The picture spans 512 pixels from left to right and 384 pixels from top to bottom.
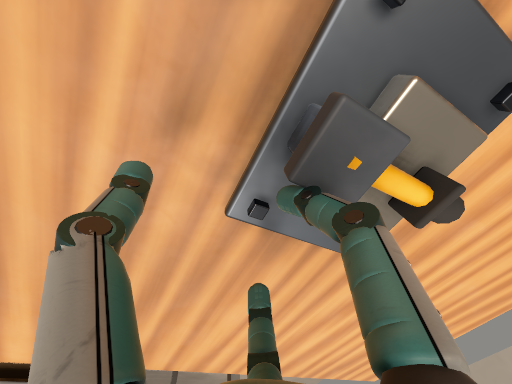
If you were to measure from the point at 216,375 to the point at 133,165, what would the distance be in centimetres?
329.2

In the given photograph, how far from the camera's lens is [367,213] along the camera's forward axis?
77 mm

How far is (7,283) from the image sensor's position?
22.7 cm

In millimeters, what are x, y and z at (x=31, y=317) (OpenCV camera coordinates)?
(-294, 165, 263)

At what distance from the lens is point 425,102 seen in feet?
0.432

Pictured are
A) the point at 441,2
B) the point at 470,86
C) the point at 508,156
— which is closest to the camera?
the point at 441,2

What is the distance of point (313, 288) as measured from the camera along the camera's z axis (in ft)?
0.972

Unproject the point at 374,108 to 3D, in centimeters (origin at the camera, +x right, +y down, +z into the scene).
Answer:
(8.6, -6.0, 14.5)

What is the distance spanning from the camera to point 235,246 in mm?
234

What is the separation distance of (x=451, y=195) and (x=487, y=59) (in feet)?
0.335

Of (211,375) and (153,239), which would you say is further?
(211,375)

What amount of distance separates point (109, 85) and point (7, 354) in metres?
0.452

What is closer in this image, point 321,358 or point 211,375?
point 321,358

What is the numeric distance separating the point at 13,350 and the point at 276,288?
40.4 cm

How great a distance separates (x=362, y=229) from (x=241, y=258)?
0.637ft

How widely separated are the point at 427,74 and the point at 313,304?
1.046ft

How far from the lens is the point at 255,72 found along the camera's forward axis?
14.4 centimetres

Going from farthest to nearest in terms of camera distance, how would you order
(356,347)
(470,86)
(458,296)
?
(356,347) > (458,296) > (470,86)

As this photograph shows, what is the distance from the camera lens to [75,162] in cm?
16.4

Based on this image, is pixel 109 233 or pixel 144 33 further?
pixel 144 33

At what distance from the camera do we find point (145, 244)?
21.8 cm

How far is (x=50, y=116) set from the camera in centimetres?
14.5

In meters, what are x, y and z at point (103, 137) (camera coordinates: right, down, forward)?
(-0.119, -0.042, 0.156)
